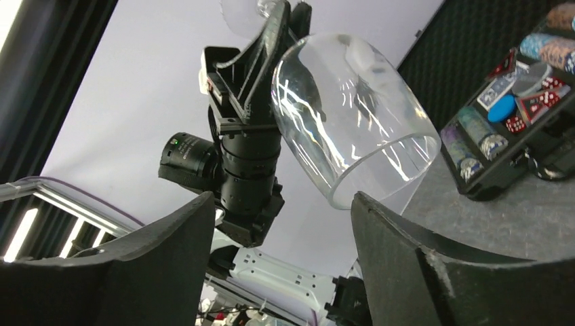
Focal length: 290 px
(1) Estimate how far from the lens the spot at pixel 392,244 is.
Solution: 93 mm
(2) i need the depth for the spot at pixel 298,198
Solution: 840 mm
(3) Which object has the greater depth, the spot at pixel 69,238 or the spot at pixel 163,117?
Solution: the spot at pixel 69,238
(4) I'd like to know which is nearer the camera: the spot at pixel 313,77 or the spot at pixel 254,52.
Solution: the spot at pixel 313,77
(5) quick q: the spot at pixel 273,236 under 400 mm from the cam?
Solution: no
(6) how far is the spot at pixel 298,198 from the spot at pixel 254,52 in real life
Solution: 633 mm
